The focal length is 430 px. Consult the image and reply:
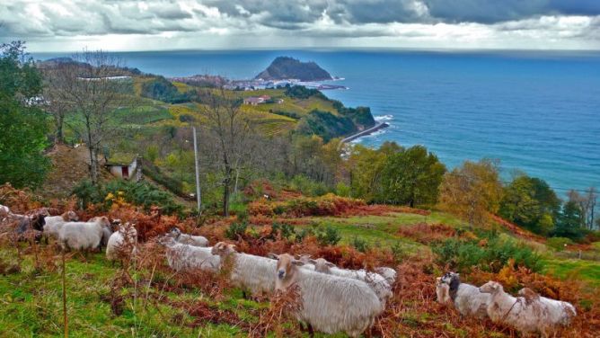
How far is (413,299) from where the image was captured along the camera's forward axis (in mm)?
11109

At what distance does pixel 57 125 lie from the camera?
3688 cm

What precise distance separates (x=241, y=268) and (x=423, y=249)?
42.4 feet

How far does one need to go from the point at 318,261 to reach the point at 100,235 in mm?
6315

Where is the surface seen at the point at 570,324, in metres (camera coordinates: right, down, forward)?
(6.07, 3.50, 9.76)

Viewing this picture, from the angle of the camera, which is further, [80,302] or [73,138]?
[73,138]

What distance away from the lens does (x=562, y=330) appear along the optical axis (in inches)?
377

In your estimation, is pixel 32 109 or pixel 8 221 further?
pixel 32 109

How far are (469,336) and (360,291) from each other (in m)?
2.85

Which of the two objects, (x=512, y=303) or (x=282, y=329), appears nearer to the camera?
(x=282, y=329)

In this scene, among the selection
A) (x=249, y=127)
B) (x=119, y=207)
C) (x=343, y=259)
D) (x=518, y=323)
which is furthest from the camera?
(x=249, y=127)

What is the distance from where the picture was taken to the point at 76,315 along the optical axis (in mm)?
6863

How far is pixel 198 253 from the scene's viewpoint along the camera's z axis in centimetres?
1110

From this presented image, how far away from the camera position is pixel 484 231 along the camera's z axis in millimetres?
27438

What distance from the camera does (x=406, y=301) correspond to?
10.9m

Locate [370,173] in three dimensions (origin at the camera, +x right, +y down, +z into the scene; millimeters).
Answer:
(9776, 685, 60312)

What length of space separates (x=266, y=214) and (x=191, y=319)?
24224mm

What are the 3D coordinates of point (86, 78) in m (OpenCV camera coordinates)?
(-14.21, -6.01, 28.98)

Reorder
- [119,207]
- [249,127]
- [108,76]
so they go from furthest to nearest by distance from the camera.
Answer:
1. [249,127]
2. [108,76]
3. [119,207]

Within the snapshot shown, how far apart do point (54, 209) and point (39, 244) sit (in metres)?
4.44

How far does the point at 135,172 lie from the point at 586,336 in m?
35.5

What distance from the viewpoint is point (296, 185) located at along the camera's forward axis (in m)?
60.1

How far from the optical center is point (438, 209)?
151ft
